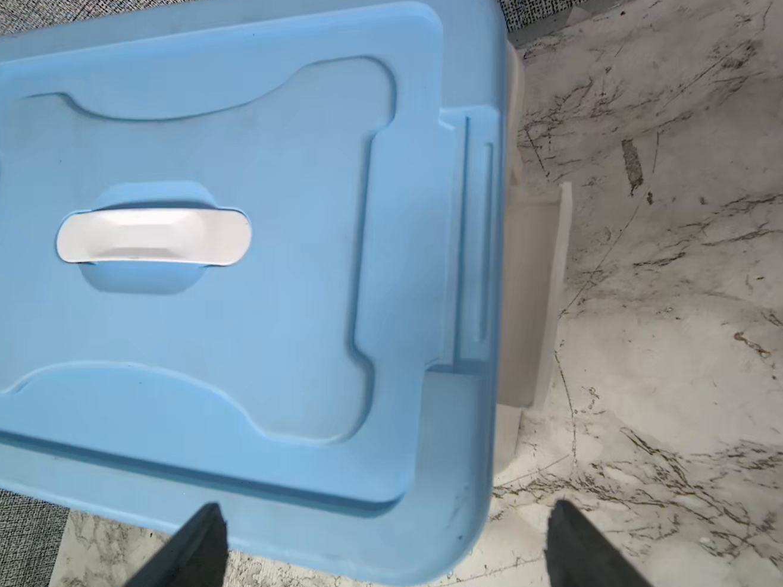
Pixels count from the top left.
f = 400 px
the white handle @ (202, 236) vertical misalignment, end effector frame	33 mm up
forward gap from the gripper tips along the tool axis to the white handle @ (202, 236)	106 mm
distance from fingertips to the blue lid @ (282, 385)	72 mm
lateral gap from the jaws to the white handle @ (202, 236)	74 mm to the left
